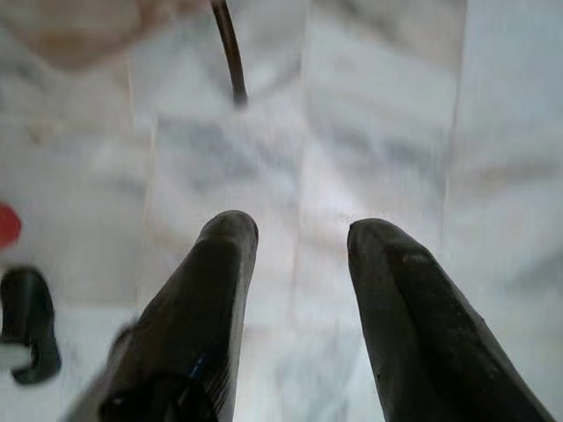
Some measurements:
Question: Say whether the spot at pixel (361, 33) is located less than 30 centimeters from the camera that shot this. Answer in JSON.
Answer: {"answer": false}

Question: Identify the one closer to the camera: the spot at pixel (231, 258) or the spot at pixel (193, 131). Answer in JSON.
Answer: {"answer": "spot at pixel (231, 258)"}

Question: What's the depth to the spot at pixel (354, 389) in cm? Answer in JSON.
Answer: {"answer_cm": 65.9}

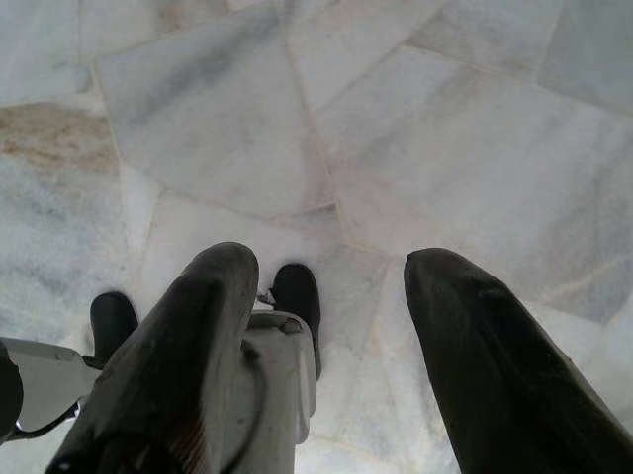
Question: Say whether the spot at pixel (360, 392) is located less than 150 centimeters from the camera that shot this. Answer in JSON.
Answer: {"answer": true}

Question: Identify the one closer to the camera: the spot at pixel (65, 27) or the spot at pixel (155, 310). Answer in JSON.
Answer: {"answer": "spot at pixel (155, 310)"}

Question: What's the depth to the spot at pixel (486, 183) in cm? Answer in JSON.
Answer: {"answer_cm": 64.4}

